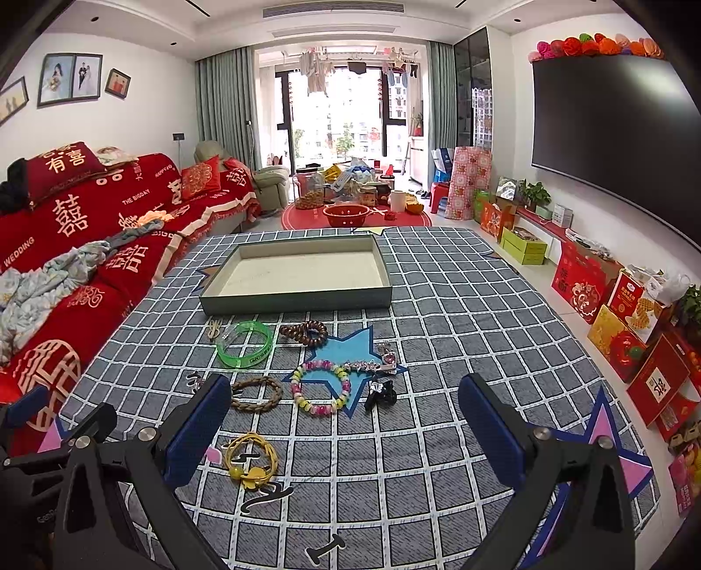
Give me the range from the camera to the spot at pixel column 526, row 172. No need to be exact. 200 cm
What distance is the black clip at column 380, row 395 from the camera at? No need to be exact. 25 cm
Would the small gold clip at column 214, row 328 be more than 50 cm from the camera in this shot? nope
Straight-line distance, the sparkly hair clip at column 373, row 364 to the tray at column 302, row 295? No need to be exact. 14 cm
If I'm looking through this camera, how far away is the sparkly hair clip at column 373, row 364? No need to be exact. 29 cm
